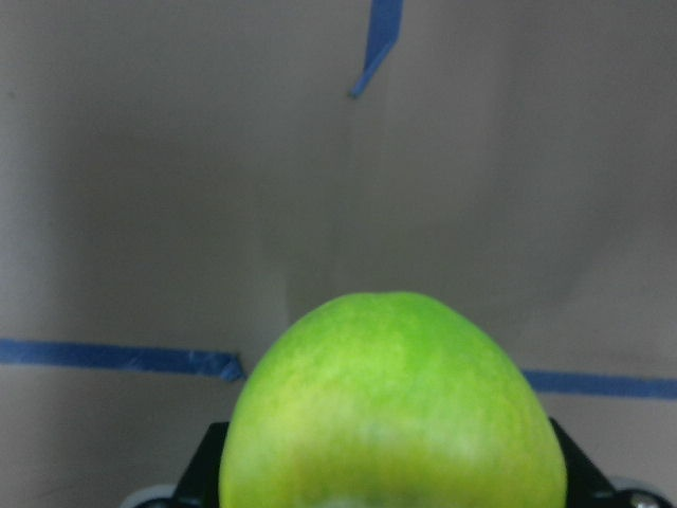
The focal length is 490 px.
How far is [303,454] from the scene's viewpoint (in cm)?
11.8

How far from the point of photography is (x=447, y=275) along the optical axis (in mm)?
176

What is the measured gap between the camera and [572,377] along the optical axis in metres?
0.192

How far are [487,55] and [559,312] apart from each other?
0.096m

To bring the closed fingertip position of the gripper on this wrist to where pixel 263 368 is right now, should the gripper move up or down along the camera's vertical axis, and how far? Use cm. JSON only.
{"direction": "up", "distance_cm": 2.5}

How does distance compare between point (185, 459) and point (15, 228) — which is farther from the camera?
point (185, 459)

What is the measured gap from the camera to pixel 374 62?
6.08 inches

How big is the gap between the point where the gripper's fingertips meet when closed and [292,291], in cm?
5.5

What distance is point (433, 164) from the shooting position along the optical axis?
16.5 centimetres

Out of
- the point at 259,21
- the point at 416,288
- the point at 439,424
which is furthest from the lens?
the point at 416,288

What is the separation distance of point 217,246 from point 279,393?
2.41 inches

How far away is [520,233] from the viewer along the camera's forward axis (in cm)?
17.4

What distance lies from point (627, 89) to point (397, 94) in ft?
0.254

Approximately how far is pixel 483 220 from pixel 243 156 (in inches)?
3.34

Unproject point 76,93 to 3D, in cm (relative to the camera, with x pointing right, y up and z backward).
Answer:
(-8.1, 5.0, -15.0)

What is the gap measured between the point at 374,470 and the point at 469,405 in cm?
2.8

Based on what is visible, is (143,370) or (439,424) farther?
(143,370)

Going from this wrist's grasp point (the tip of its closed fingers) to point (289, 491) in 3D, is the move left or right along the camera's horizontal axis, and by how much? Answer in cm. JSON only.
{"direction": "left", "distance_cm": 2.5}

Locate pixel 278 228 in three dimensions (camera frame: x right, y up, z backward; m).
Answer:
(-0.021, 0.010, -0.167)

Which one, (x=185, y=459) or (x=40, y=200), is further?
(x=185, y=459)

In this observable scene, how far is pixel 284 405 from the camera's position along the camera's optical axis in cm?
12.5

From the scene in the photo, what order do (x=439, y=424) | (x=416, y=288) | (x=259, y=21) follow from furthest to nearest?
(x=416, y=288) > (x=259, y=21) > (x=439, y=424)

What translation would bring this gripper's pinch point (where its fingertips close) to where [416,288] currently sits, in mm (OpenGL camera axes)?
(15, 46, -17)

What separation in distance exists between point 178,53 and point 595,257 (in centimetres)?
15.8

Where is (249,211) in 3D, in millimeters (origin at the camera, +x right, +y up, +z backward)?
(-31, 15, -165)

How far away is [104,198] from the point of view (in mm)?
160

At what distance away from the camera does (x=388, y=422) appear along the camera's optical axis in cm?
11.7
